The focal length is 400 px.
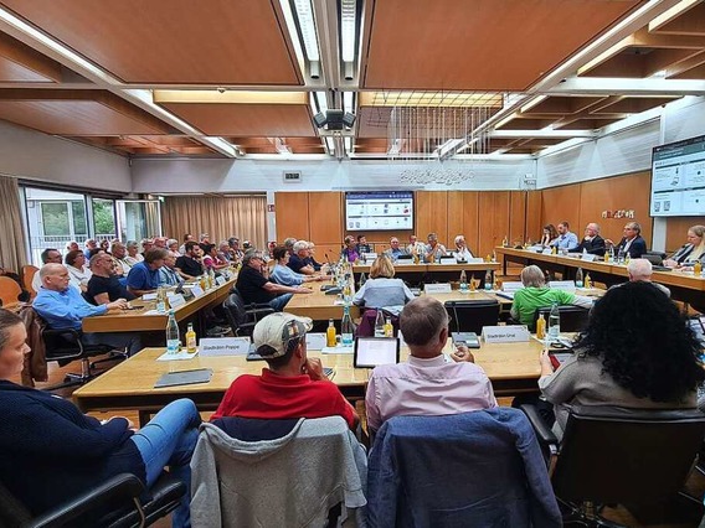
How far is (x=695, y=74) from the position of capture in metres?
5.32

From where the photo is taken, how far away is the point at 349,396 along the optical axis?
203 cm

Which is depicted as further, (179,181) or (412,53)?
(179,181)

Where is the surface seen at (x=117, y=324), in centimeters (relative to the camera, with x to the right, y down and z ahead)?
(-203, 52, 341)

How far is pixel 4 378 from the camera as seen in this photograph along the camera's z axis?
131 cm

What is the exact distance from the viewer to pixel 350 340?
2.52 metres

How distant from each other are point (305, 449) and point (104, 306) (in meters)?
3.14

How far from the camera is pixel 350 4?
321 cm

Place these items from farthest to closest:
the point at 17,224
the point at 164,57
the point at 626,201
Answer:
the point at 626,201 > the point at 17,224 > the point at 164,57

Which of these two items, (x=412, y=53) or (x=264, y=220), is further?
(x=264, y=220)

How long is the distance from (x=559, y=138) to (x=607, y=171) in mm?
1206

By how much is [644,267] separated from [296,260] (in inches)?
182

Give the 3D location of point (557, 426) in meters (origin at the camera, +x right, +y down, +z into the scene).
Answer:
(0.88, 0.70, 1.72)

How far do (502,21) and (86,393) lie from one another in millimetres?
3775

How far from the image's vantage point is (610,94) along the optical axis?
17.5 ft

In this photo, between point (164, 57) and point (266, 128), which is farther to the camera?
point (266, 128)

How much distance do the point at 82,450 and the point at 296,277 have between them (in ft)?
13.8

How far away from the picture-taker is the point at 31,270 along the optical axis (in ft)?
20.8

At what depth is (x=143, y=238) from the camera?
34.3 ft

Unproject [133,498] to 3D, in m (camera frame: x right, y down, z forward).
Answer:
(-0.73, 0.78, 1.31)

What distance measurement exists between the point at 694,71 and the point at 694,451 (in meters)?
6.03

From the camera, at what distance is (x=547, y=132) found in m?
8.17

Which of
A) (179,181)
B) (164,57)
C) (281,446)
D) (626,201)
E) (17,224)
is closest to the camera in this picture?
(281,446)
